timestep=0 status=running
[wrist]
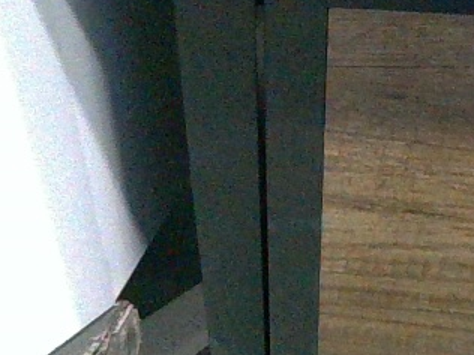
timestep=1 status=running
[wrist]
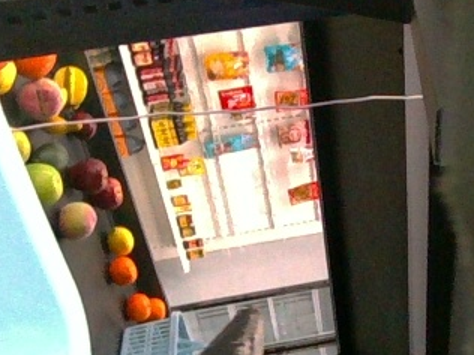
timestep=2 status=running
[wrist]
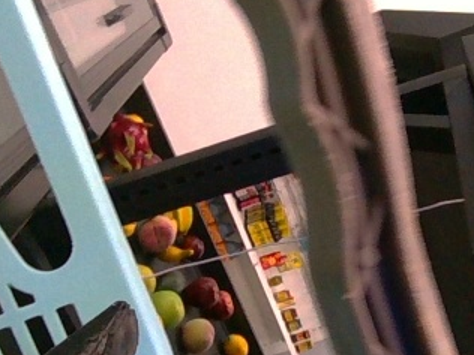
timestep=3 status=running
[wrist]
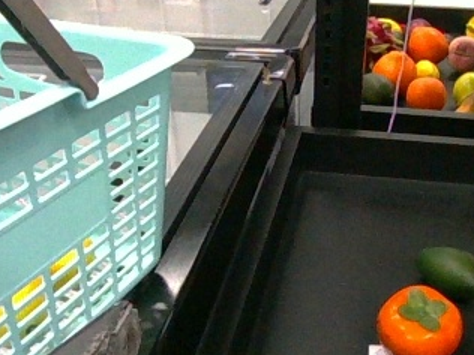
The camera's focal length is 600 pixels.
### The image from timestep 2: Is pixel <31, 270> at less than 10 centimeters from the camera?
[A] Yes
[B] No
[B]

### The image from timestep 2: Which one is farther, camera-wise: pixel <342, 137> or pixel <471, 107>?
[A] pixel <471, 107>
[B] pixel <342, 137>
[A]

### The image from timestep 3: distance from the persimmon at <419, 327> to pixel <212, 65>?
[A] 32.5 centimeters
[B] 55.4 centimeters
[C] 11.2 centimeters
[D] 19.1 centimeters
[B]

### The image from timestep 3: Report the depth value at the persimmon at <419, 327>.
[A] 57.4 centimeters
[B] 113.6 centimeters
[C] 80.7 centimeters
[A]

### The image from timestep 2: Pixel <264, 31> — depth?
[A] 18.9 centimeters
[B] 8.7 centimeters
[B]

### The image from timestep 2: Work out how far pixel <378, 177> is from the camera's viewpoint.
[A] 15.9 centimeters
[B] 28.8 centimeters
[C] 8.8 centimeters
[C]

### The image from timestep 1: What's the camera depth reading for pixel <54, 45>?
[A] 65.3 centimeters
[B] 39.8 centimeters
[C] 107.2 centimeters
[A]

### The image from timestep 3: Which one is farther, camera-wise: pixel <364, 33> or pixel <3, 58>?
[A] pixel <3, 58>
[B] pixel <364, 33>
[B]

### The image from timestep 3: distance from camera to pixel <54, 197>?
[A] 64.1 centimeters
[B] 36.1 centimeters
[B]

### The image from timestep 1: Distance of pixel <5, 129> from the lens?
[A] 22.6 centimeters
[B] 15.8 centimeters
[A]

